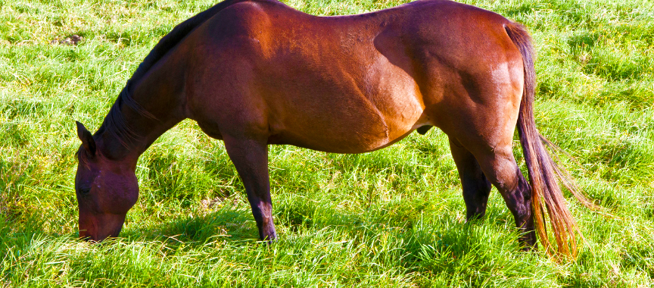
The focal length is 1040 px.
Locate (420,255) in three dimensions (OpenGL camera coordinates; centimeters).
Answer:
(57, -67, -633)

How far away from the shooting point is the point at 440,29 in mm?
5819

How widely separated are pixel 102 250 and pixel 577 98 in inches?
245

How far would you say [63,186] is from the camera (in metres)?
7.74

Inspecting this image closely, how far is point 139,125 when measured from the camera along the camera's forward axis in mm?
6537

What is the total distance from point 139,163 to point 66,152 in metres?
0.63

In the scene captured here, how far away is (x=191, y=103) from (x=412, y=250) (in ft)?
5.47

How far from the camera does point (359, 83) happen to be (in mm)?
5805

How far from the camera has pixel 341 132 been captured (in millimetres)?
6023

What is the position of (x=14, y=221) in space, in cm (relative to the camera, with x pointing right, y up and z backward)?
(-216, -54, -724)

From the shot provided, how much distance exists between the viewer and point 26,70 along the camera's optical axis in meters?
10.7

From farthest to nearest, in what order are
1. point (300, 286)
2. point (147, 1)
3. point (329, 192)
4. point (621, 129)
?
point (147, 1)
point (621, 129)
point (329, 192)
point (300, 286)

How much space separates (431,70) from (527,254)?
1.46 meters

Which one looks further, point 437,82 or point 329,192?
point 329,192

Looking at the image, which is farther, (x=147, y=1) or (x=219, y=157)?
(x=147, y=1)

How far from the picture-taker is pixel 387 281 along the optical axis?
6.05 meters

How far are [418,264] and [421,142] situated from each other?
3.16 m

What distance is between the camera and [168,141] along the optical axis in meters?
8.77

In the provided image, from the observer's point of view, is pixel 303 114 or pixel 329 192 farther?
pixel 329 192

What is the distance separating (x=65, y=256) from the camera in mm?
5885

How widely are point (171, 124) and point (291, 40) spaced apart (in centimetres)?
118

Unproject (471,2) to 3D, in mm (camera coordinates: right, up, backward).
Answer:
(2147, 2091, -15426)

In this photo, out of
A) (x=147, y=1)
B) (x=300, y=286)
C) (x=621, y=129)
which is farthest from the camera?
(x=147, y=1)
